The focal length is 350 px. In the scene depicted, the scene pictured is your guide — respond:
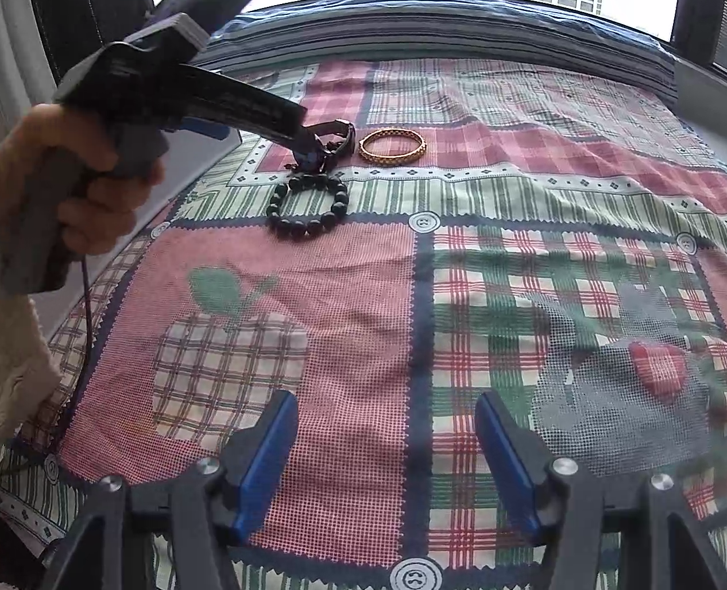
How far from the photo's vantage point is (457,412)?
0.546 feet

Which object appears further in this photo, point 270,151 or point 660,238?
point 270,151

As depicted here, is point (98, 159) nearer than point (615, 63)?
Yes

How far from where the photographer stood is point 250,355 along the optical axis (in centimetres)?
20.3

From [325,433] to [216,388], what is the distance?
75 mm

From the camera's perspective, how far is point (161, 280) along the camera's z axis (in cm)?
25.1

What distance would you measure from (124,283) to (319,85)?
38.4 cm

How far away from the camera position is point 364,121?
37.3 cm

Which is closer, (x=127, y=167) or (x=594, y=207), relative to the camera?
(x=127, y=167)

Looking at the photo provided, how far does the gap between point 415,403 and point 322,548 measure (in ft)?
0.290

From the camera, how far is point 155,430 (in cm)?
17.2

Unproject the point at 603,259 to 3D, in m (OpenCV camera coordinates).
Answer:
(0.175, -0.027, 0.214)

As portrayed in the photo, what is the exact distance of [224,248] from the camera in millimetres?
264

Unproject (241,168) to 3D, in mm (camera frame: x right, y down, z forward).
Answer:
(-128, -131, 335)

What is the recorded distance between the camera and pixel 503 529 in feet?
0.415

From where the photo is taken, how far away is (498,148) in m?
0.299

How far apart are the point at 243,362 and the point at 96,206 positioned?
0.126m
